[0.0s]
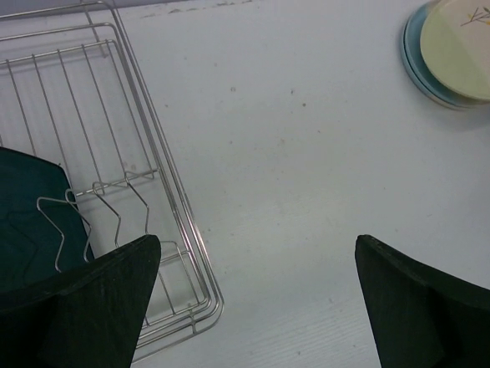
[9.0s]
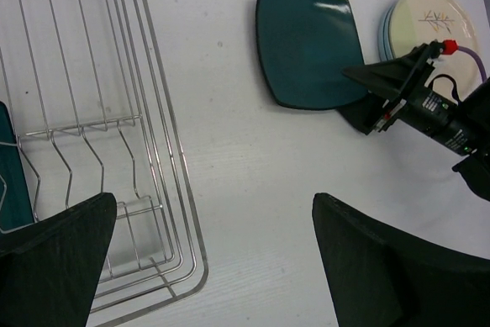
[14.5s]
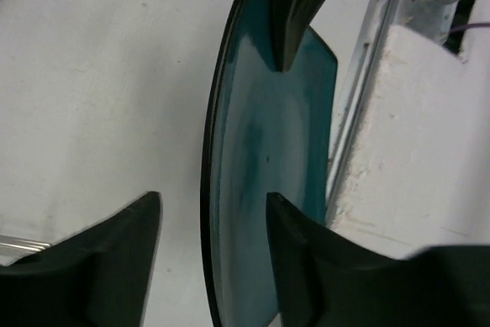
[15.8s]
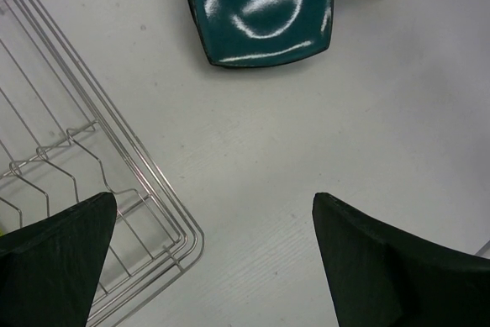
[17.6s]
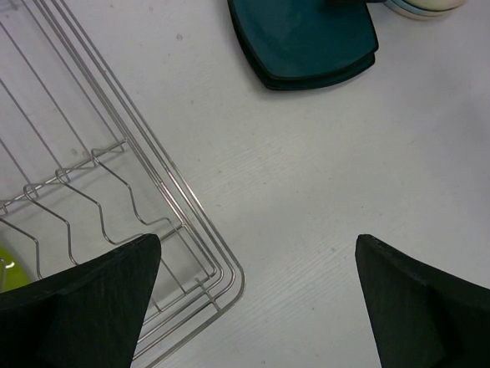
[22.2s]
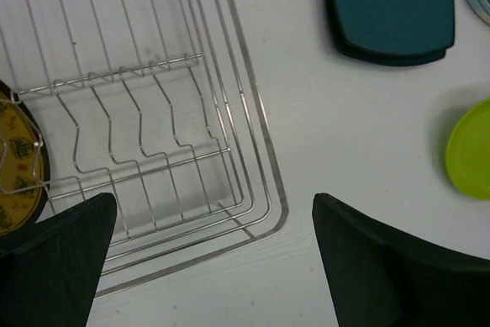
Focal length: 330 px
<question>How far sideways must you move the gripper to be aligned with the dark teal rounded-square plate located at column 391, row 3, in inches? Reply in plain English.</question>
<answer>8.5 inches to the right or so.</answer>
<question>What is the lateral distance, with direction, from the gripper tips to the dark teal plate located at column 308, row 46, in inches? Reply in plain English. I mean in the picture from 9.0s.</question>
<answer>5.0 inches to the right or so.</answer>
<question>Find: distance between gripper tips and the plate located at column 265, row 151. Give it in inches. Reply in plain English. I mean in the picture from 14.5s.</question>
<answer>That's about 1.9 inches.</answer>
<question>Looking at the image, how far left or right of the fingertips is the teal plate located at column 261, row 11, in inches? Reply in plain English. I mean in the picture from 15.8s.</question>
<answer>Should be 2.2 inches to the right.</answer>
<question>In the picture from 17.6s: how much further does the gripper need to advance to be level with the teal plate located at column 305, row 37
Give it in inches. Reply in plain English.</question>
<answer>Close to 13.3 inches.</answer>
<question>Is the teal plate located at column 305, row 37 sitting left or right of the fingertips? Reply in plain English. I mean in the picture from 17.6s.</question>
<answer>Right, I think.</answer>
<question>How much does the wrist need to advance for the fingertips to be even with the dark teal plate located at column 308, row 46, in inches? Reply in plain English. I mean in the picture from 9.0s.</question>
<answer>Estimated 14.1 inches.</answer>
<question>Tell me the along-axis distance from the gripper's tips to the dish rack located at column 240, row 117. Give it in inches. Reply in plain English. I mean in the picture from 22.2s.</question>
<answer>Something like 8.2 inches.</answer>
